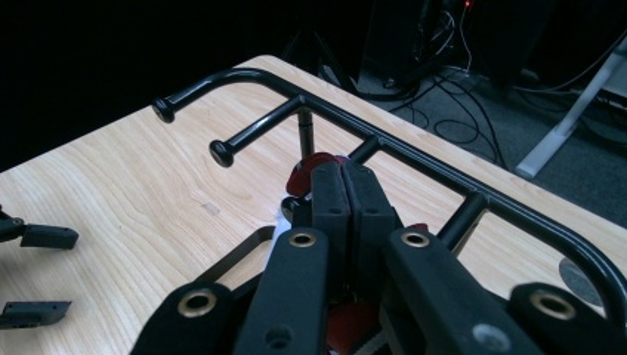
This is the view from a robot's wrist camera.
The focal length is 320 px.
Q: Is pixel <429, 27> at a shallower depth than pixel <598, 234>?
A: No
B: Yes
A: A
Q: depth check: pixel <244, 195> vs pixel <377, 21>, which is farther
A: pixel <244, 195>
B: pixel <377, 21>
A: B
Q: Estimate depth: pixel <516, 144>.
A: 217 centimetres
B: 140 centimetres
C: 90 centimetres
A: B
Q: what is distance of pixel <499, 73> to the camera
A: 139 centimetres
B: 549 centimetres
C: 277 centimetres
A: A
